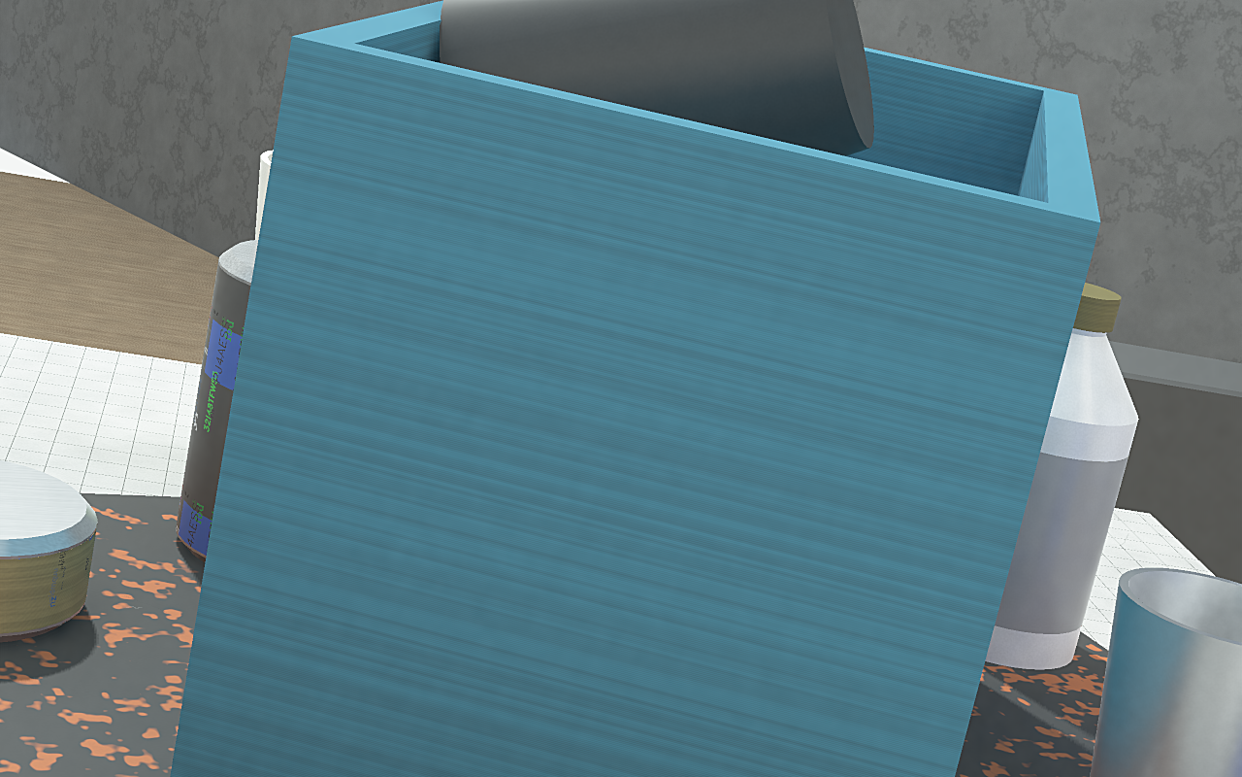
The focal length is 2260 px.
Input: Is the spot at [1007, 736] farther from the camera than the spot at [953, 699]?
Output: yes
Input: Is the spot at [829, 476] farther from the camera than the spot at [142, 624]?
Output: no
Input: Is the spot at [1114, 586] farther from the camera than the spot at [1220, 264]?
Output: no
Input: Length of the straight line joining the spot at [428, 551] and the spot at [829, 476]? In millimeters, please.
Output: 105
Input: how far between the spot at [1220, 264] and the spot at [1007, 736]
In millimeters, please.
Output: 2415
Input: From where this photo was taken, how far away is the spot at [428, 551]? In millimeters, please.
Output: 578
